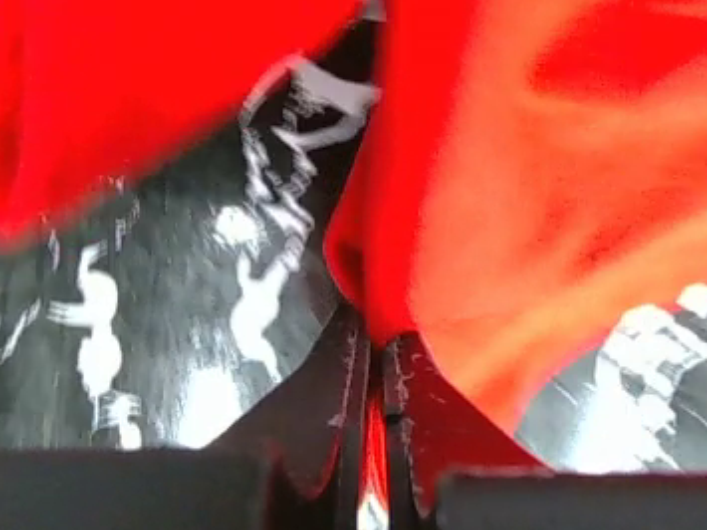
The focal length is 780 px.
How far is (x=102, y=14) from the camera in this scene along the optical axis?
0.114 metres

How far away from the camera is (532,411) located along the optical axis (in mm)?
215

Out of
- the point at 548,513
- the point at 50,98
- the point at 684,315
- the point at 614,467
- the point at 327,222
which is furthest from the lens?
the point at 614,467

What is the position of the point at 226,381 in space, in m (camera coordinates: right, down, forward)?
(-0.029, 0.027, 0.182)

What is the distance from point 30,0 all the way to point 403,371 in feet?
0.242

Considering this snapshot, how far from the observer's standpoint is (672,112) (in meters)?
0.157

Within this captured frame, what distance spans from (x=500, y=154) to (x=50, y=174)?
8.2 cm

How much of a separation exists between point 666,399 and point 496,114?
0.127 metres

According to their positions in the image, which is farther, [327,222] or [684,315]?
[684,315]

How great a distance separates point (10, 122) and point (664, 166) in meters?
0.129

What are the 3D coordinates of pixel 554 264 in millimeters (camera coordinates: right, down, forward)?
(44, 0, 170)

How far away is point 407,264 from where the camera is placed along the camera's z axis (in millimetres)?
152

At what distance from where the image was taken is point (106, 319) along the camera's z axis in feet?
0.541

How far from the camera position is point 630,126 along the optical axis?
0.515 feet

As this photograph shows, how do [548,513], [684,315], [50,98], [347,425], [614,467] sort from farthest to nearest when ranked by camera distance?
1. [614,467]
2. [684,315]
3. [50,98]
4. [347,425]
5. [548,513]

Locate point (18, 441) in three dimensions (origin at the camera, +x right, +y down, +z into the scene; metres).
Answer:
(-0.073, 0.039, 0.175)

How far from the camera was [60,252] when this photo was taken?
15.4 cm

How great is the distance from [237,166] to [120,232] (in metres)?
0.027

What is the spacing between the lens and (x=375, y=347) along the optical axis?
126 mm

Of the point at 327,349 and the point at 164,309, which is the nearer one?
the point at 327,349

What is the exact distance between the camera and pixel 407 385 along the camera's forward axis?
0.342 feet

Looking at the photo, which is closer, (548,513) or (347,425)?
(548,513)

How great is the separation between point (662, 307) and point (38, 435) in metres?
0.158
